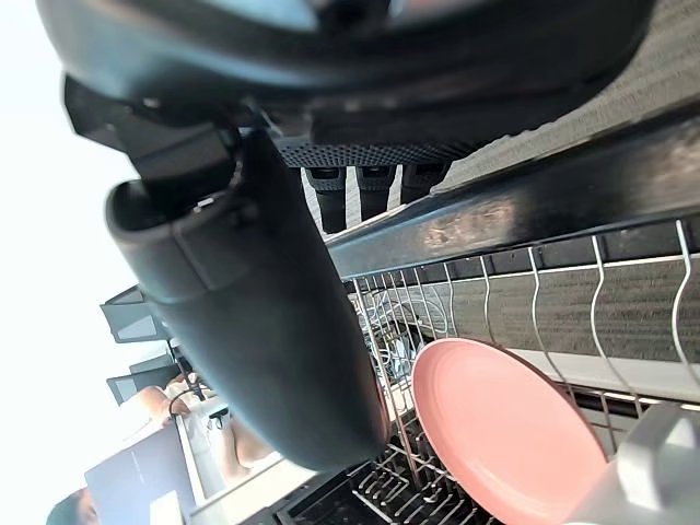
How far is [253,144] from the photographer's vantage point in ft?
0.178

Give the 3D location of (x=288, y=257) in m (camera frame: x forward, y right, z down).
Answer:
(0.056, -0.011, -0.002)

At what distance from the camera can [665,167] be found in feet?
0.248

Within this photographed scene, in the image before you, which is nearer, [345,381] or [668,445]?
[345,381]

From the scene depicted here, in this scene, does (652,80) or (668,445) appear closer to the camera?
(668,445)

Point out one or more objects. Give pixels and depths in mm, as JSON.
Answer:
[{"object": "cup", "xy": [654, 467], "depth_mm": 155}, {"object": "plate", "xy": [497, 439], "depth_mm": 317}]

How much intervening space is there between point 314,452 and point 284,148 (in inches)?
2.57

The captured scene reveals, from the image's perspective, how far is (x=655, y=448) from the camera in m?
0.164

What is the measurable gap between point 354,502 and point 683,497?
0.444 m

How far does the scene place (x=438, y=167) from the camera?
0.108 m

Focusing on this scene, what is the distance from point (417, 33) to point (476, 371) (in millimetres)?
316

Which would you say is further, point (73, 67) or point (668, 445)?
point (668, 445)

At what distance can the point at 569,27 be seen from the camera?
4.1 centimetres

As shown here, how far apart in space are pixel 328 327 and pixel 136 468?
1209mm

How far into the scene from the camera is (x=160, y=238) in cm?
4.7

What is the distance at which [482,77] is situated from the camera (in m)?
0.046

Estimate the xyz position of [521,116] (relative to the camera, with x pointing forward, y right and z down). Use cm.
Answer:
(5.3, 2.7, -2.4)

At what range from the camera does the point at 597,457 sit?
0.250 m
